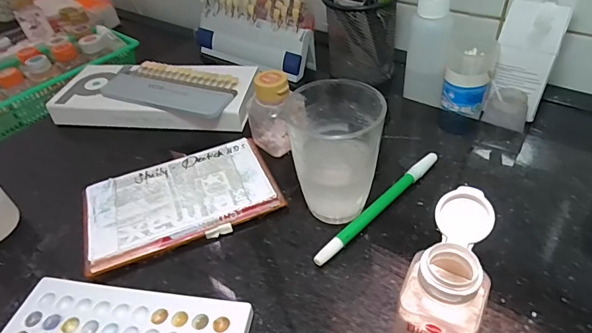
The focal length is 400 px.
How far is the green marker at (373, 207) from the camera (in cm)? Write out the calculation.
Edges: (315, 263), (436, 154)
True size across the line of sight ≈ 12.8 cm
Size in the image = sqrt((436 - 315)^2 + (263 - 154)^2) = 163 px
Depth = focal length * true size / size in the image = 400 * 12.8 / 163 = 31.4 cm
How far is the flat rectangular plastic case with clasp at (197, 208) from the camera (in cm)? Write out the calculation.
Edges: (84, 234), (270, 171)
True size across the line of sight ≈ 16.1 cm
Size in the image = sqrt((270 - 84)^2 + (234 - 171)^2) = 196 px
Depth = focal length * true size / size in the image = 400 * 16.1 / 196 = 32.9 cm
